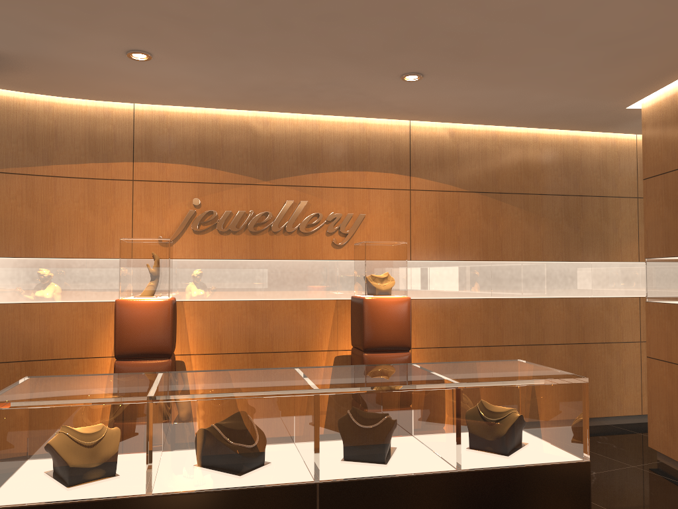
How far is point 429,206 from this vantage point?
625 centimetres

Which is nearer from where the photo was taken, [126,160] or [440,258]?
[126,160]

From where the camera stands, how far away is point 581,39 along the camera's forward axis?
4.04 m

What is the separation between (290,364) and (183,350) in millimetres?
1044

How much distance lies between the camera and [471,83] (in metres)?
4.95

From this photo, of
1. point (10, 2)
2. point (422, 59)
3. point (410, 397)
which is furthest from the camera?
point (422, 59)

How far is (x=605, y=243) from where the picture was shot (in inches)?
264

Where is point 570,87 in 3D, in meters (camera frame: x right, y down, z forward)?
(2.00, -1.44, 5.07)

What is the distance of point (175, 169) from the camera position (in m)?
5.68

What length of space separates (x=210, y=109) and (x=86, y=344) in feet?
8.29

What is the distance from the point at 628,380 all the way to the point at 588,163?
8.27 ft

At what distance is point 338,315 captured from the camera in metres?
5.98

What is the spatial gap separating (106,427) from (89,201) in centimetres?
376

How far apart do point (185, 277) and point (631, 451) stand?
4617 mm

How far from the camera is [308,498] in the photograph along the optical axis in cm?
236

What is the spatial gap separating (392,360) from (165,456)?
3206 millimetres

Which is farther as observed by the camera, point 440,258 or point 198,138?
point 440,258

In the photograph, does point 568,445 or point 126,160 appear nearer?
point 568,445

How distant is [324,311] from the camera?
5.95 metres

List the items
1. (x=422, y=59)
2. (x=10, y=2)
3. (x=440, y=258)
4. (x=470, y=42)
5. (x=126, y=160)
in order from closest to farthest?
1. (x=10, y=2)
2. (x=470, y=42)
3. (x=422, y=59)
4. (x=126, y=160)
5. (x=440, y=258)

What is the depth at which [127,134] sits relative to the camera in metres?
5.59

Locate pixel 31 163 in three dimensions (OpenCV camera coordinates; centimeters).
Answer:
(-277, -82, 529)

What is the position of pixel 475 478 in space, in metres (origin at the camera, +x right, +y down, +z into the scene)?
(0.59, 0.96, 2.52)
